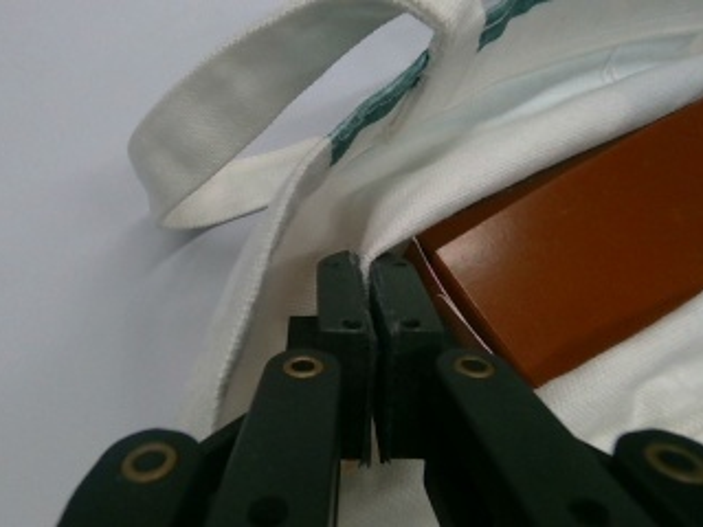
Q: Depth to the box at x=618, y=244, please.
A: roughly 4.5 inches
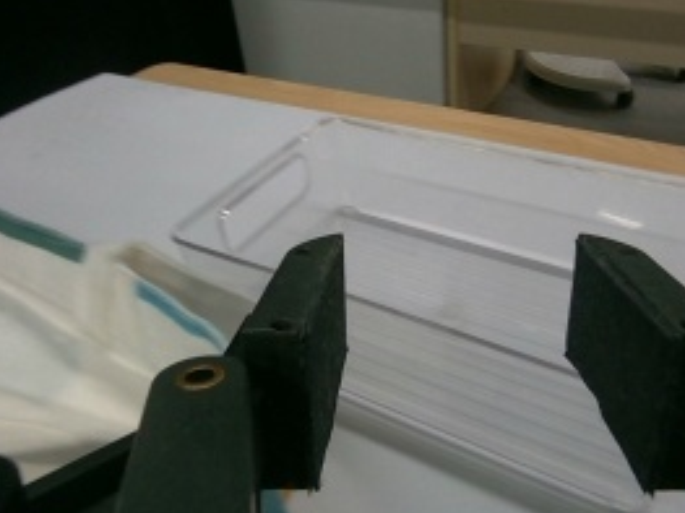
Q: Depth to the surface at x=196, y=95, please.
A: roughly 24.6 inches
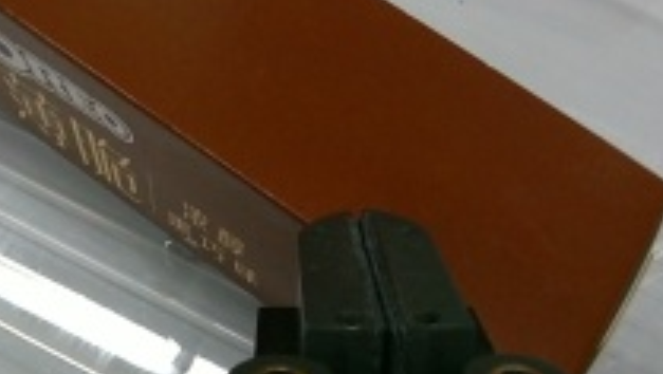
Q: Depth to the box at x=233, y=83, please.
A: roughly 3.9 inches
